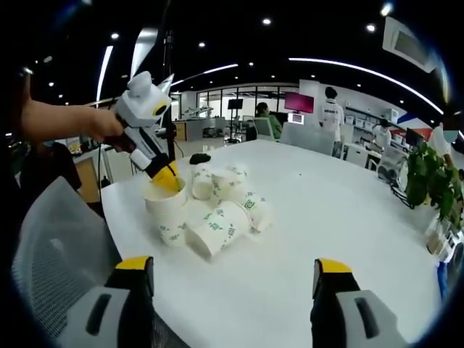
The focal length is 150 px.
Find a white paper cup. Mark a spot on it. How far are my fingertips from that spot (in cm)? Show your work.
Where the fingertips would meet: at (245, 248), depth: about 12.8 cm
White paper cup: at (258, 208), depth: about 27.7 cm
Forward = object depth - fingertip depth = 27.7 - 12.8 = 14.9 cm
Right of the fingertips: about 3.6 cm
Down from the fingertips: about -1.5 cm
Distance = sqrt(forward^2 + right^2 + down^2) = sqrt(14.9^2 + 3.6^2 + (-1.5)^2) = 15.4 cm
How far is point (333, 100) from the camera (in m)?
1.681
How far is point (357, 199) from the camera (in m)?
0.408
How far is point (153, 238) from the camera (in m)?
0.255
